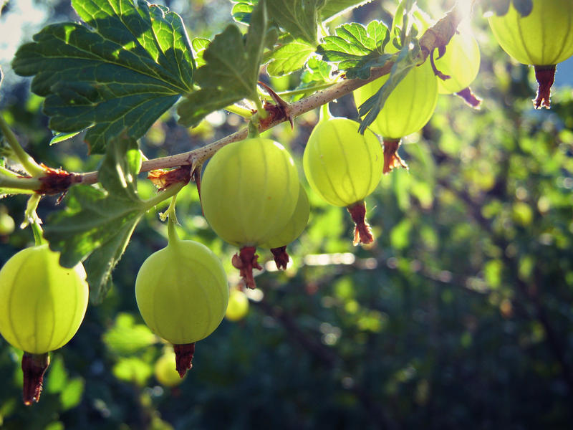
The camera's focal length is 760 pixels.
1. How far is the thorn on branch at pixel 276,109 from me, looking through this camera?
5.6 in.
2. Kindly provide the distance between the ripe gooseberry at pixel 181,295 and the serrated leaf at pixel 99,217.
0.8 in.
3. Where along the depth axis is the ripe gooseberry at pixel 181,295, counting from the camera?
5.4 in.
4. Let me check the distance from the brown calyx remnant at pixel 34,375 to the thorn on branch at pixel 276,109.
2.6 in.
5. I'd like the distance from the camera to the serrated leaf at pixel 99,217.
5.1 in.
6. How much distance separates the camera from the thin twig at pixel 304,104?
5.7 in.
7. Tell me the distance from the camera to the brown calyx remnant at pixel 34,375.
5.6 in.
